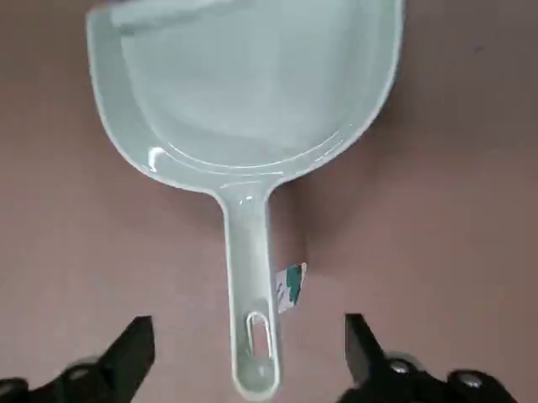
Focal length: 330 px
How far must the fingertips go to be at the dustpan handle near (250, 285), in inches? Around 2.0 in to the dustpan handle near (250, 285).
